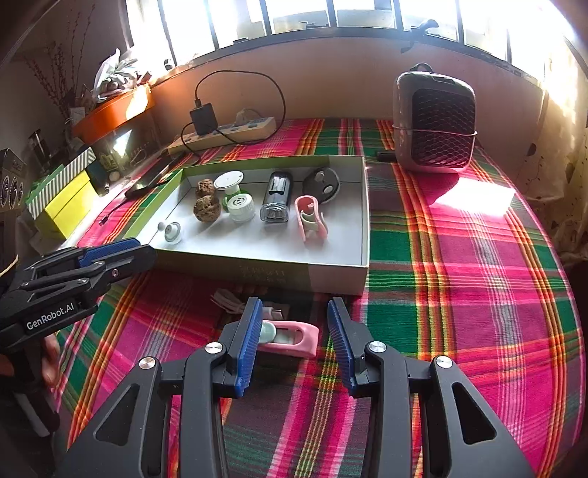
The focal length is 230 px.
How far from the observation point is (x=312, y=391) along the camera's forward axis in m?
0.114

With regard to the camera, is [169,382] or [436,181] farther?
[436,181]

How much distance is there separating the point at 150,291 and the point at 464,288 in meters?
0.277

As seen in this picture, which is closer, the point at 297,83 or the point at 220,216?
the point at 220,216

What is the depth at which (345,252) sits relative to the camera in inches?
7.23

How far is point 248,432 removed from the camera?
3.87 inches

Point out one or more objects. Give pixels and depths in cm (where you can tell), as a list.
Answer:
- orange tray (114,109)
- small heater (435,120): 19.7 cm
- white cable (230,301)

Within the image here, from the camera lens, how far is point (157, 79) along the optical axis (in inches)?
17.37

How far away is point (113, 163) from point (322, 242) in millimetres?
612

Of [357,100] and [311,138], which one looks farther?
[357,100]

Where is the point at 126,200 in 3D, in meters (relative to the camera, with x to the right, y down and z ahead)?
(-0.316, -0.076, 0.341)

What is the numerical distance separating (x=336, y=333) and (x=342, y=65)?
1.603 ft

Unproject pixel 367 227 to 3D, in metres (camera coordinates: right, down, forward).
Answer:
(0.053, -0.008, 0.158)

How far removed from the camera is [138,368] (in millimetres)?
57

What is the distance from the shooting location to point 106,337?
0.151 metres

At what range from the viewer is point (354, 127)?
0.397 m

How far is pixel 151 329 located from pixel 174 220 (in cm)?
14.3

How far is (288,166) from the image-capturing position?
0.252 meters
